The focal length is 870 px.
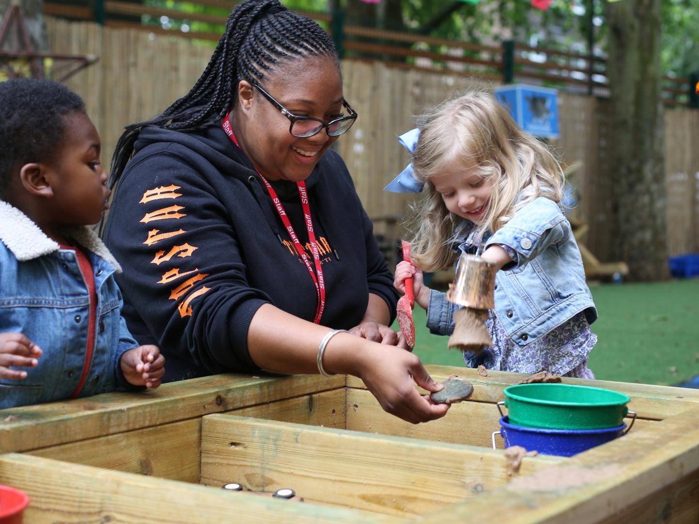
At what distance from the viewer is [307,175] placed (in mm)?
2392

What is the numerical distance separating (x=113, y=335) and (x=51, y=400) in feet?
0.64

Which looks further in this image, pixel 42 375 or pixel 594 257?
pixel 594 257

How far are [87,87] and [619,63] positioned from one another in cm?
741

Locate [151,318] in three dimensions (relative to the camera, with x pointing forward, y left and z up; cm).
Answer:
(211, 48, -14)

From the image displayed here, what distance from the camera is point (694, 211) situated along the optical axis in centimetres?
1449

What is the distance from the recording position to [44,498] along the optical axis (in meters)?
1.38

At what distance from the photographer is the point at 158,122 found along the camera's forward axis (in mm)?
2503

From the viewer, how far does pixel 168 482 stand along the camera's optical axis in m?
1.27

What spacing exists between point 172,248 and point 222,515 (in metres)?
1.00

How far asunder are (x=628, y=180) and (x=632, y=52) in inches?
69.7

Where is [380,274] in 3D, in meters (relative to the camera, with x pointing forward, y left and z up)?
(2.89, -0.10, -0.04)

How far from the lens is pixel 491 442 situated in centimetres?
204

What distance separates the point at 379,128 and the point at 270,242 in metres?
8.12

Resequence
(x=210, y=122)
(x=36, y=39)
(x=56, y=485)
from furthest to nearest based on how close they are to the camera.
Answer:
(x=36, y=39) > (x=210, y=122) > (x=56, y=485)

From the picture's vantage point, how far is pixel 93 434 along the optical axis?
5.35ft

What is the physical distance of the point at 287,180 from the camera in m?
2.46

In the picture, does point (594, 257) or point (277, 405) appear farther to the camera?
point (594, 257)

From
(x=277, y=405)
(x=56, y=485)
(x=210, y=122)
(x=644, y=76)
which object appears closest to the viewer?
(x=56, y=485)

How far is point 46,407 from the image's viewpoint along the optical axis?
1658mm

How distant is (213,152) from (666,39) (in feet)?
68.2

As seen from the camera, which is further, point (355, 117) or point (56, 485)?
point (355, 117)

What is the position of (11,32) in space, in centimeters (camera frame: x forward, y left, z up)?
(562, 216, 147)
